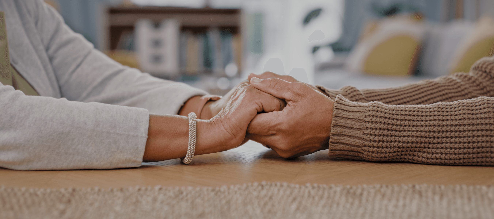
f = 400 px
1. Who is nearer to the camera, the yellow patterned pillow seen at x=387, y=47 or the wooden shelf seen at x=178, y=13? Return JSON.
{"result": "yellow patterned pillow"}
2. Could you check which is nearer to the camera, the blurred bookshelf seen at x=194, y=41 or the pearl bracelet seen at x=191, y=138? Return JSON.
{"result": "pearl bracelet"}
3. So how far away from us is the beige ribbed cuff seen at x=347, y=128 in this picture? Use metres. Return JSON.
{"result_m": 0.64}
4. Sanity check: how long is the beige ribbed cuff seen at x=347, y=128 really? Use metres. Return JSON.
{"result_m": 0.09}
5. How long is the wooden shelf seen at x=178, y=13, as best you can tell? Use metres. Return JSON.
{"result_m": 0.87}
